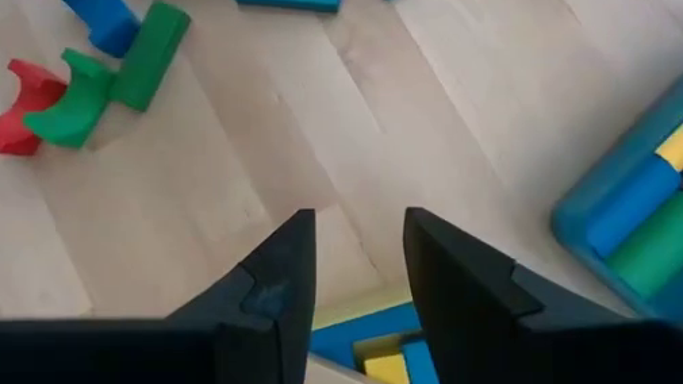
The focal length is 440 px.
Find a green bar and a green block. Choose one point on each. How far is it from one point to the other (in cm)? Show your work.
Green bar: pixel (671, 237), depth: about 23.5 cm
Green block: pixel (148, 58), depth: about 29.9 cm
Gap in the image plane: about 32.7 cm
Depth gap = 29.9 - 23.5 = 6.4 cm
Total distance = sqrt(gap in the image plane^2 + depth gap^2) = sqrt(32.7^2 + 6.4^2) = 33.3 cm
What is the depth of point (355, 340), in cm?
25.6
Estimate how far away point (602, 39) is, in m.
0.273
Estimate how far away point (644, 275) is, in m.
0.232
